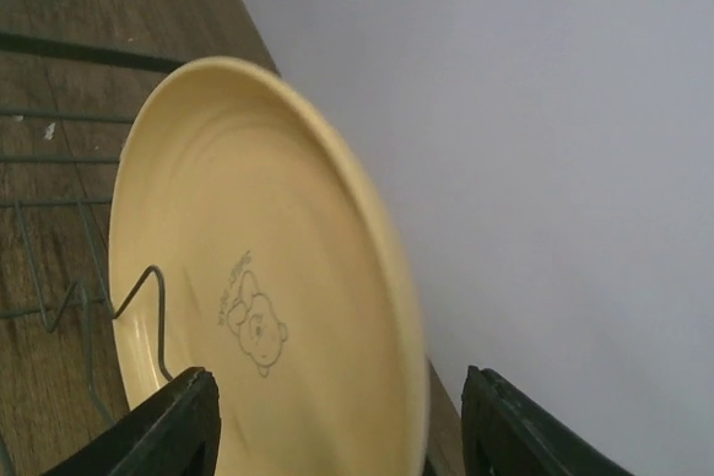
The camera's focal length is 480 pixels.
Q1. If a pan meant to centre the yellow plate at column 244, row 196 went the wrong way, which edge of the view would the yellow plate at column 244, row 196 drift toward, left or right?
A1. Left.

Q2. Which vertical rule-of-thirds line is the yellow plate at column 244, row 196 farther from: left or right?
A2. Right.

